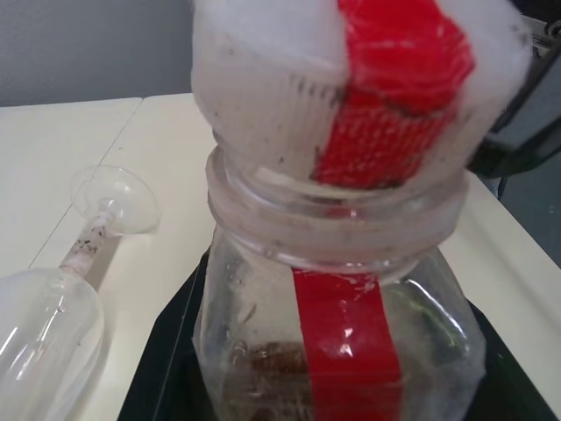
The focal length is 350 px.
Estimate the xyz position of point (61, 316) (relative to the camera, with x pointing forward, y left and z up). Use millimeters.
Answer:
(241, 154, -74)

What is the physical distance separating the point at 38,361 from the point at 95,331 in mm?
36

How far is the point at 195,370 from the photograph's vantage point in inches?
2.44

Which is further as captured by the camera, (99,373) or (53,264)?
(53,264)

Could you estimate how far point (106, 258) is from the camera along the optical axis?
29.3 centimetres

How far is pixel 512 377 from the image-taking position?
64 millimetres

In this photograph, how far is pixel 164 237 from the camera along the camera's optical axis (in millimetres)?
306

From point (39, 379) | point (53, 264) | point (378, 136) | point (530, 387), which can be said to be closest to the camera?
point (530, 387)

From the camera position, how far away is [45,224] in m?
0.341

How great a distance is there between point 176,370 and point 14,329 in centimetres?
24.0

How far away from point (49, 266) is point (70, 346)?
10.1 cm

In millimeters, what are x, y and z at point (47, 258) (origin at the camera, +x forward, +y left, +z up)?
(302, 205, -42)

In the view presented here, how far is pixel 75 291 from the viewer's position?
24.8cm

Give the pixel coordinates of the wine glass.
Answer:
(62, 308)

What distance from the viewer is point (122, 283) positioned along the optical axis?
0.883 ft

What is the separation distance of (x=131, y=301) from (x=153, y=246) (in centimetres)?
5.7

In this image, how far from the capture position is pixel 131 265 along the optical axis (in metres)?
0.284

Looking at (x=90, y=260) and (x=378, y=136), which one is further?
(x=90, y=260)
